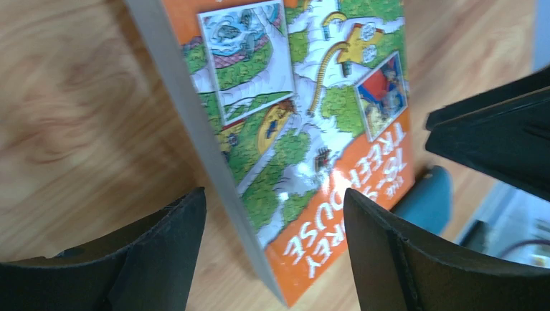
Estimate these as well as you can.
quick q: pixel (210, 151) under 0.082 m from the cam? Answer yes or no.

No.

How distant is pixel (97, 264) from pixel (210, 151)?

Approximately 0.075 m.

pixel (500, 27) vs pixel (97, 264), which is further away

Pixel (500, 27).

